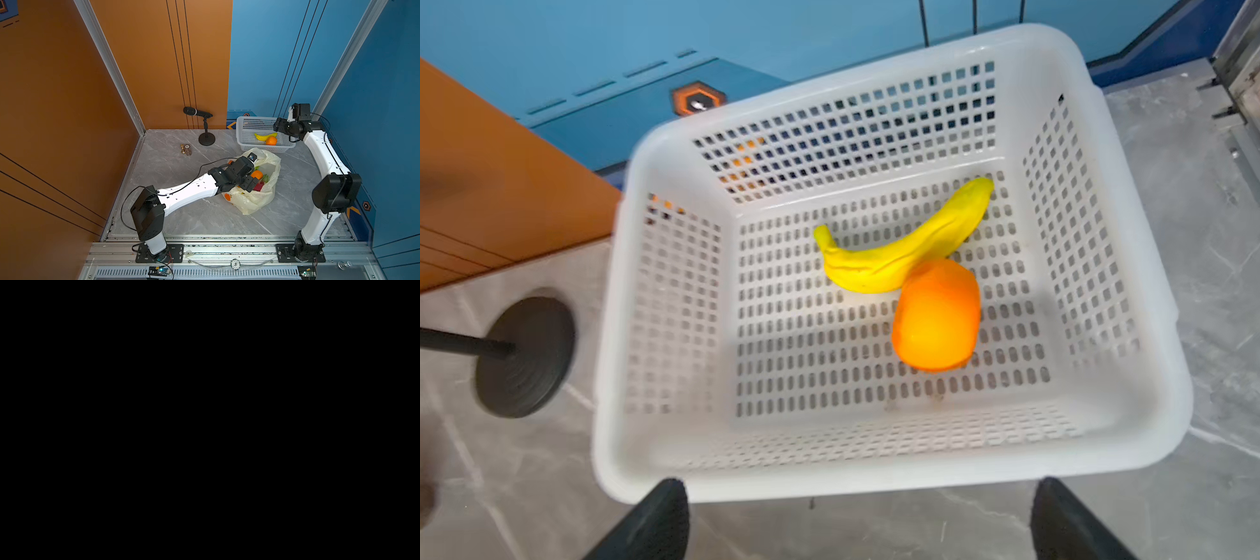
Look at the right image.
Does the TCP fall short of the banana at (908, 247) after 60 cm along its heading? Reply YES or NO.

NO

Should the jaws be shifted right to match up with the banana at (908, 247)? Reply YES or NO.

YES

